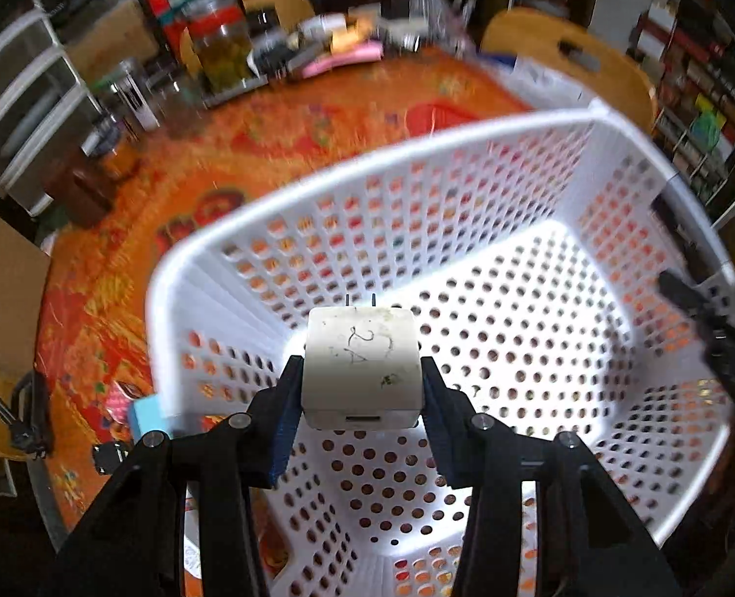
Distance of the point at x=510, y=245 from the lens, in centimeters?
Around 23.3 cm.
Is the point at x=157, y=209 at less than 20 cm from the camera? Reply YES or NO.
NO.
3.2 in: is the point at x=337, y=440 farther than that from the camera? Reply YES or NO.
YES.
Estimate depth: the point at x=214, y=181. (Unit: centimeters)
Around 30.6 cm.
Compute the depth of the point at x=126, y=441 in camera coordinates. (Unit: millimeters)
Around 205 mm.
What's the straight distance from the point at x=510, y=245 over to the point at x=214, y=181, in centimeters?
Around 32.6 cm.
